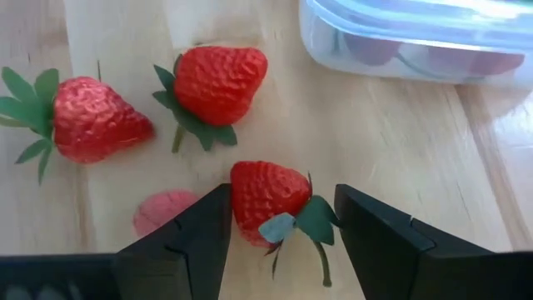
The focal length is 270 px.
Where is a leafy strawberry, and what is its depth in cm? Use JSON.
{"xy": [276, 205], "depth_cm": 9.9}
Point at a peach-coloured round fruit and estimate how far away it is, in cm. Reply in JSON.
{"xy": [165, 204], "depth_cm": 11.4}
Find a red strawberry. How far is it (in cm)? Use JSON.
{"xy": [271, 188], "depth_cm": 10.0}
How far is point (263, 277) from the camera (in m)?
0.115
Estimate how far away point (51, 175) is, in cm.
11.6
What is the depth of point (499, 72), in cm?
12.8
